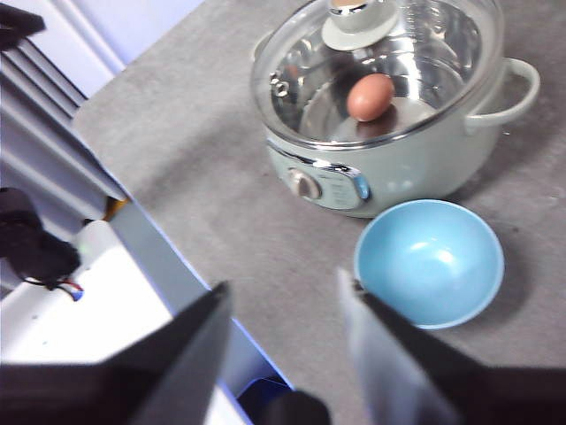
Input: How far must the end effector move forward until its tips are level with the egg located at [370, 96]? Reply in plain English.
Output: The along-axis distance from the fingertips to the egg located at [370, 96] works out to 31.9 cm.
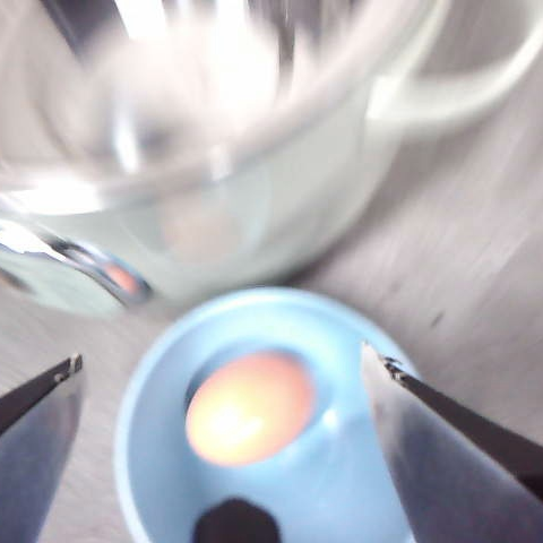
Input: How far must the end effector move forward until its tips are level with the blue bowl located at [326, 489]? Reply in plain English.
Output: The along-axis distance from the fingertips to the blue bowl located at [326, 489] works out to 6.2 cm.
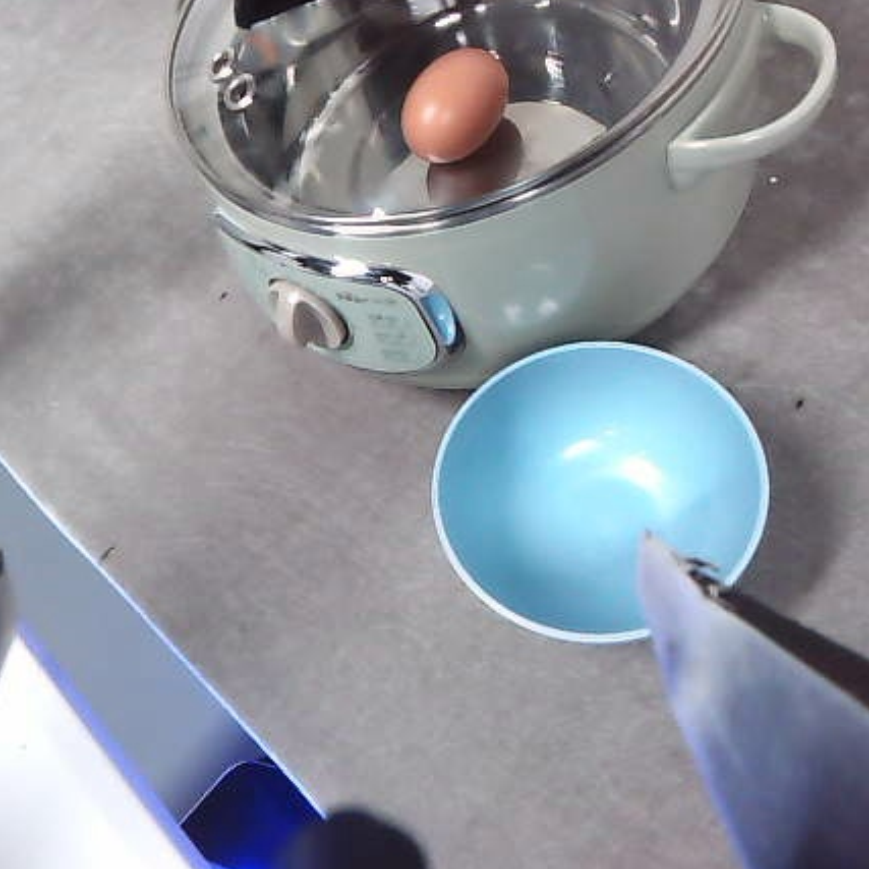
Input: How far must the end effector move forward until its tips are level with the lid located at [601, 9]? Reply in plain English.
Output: The along-axis distance from the fingertips to the lid located at [601, 9] works out to 35.4 cm.
